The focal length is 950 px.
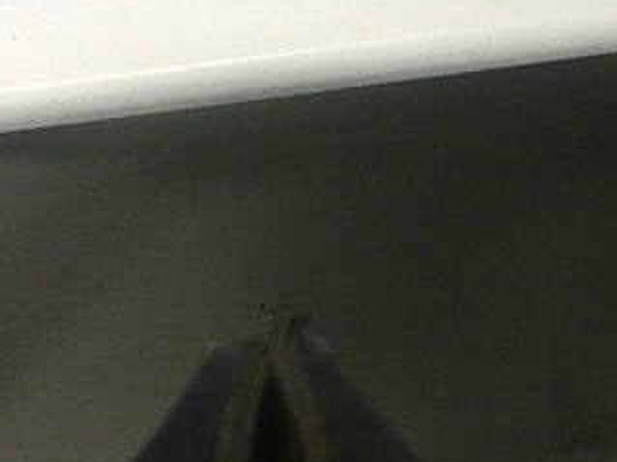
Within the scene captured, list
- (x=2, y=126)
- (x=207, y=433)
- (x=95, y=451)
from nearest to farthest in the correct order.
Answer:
(x=207, y=433) → (x=2, y=126) → (x=95, y=451)

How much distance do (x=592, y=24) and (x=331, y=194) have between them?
0.837 metres

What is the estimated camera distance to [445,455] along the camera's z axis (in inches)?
42.37

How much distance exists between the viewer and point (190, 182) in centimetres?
122.2

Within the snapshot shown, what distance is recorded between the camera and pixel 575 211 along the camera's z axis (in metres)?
1.179

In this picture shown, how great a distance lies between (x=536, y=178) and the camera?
3.928 ft

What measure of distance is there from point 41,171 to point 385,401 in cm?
53.4

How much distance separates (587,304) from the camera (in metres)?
1.133

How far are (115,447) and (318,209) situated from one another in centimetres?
37.6

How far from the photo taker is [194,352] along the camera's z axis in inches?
44.85

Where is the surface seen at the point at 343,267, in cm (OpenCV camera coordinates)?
(4.2, 4.5, 116.8)

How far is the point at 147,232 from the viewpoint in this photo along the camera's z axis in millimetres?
1199

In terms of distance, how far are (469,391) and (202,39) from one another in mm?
810

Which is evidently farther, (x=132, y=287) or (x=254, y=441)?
(x=132, y=287)

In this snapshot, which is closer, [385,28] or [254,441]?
[254,441]

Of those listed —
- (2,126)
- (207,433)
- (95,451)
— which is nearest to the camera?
(207,433)

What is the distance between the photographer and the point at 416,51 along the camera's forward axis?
1.215ft

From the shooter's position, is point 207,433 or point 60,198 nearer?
point 207,433

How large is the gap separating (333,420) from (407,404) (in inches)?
40.31

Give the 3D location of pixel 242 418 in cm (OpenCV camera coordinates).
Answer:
(-0.7, 1.9, 9.9)

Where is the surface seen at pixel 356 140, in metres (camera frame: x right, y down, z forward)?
(0.063, -0.118, 1.232)

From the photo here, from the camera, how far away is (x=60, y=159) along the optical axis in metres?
1.239

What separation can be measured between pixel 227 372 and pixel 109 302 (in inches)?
42.75
